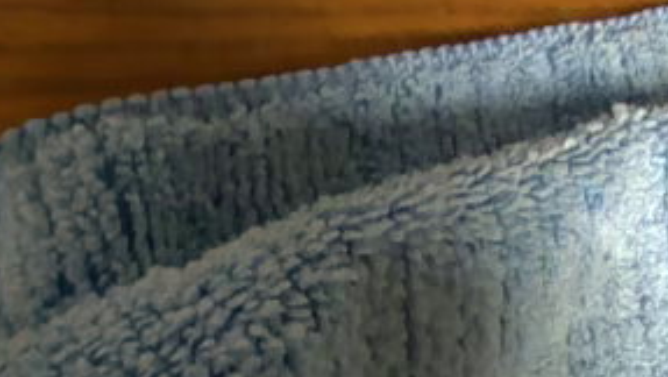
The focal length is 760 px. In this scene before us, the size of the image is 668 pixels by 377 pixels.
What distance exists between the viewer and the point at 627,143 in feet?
0.37

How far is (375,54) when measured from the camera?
0.13m

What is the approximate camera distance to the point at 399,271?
0.10 meters

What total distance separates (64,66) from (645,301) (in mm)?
93

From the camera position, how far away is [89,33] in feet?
0.38

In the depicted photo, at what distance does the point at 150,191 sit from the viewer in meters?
0.10

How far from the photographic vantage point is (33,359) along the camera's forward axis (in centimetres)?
8.7

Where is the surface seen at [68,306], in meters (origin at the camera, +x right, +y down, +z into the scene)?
(-0.033, 0.015, 0.098)

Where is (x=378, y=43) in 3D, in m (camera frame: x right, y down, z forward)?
(0.008, -0.024, 0.128)

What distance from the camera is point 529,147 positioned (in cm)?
11.1

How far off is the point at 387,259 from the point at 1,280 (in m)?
0.05

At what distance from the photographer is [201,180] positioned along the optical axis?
0.351ft

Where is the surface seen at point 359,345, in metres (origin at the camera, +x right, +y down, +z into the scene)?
(0.003, 0.019, 0.092)

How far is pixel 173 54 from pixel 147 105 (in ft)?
0.04

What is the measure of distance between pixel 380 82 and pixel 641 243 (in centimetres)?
4.8

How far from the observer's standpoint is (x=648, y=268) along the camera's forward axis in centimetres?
11.3

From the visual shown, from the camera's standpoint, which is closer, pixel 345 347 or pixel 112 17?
pixel 345 347

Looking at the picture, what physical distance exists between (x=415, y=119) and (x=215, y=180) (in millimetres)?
34
